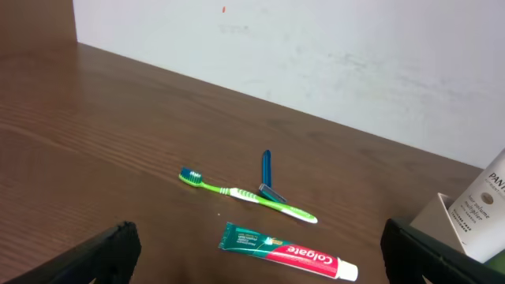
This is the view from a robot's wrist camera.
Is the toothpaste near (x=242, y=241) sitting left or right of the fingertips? left
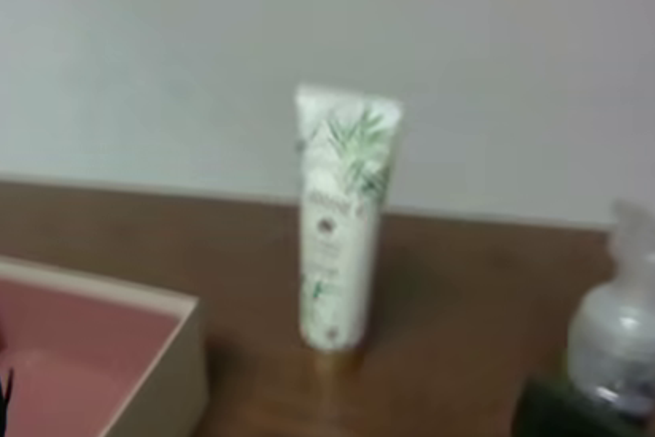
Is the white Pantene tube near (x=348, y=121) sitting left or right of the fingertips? right
